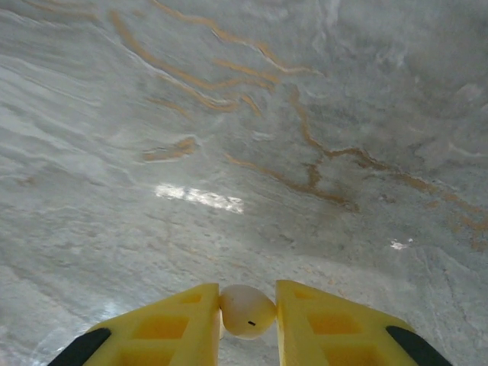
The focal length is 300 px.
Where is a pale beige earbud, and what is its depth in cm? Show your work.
Position in the image: (248, 313)
Opposite edges: (247, 286), (247, 338)
Size in pixels = 338 - 286 = 52 px
Real size ≈ 1.5 cm
Distance = focal length * real size / size in pixels = 300 * 1.5 / 52 = 8.7 cm
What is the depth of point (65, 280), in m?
0.16
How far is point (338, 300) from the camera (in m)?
0.08
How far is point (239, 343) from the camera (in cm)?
13.4
